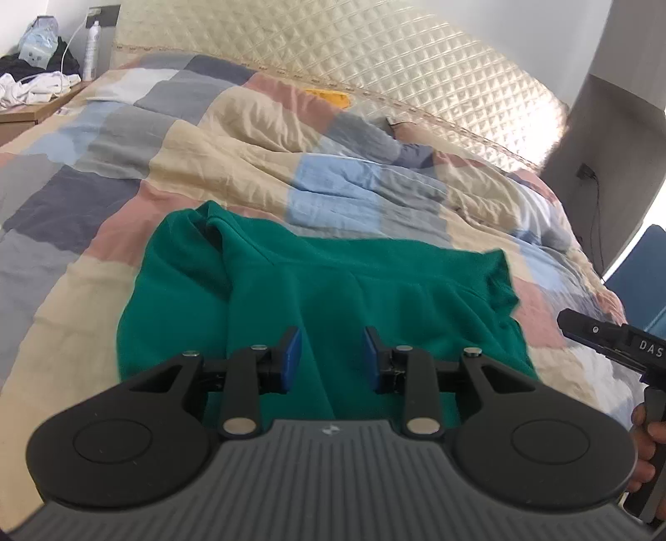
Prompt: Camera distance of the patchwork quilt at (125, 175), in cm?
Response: 40.1 cm

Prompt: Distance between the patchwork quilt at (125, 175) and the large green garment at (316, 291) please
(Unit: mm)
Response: 374 mm

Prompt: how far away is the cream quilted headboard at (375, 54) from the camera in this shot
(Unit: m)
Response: 0.799 m

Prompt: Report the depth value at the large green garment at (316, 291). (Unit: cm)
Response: 27.8 cm

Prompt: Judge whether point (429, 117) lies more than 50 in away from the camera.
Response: Nope

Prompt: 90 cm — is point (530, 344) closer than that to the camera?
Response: Yep

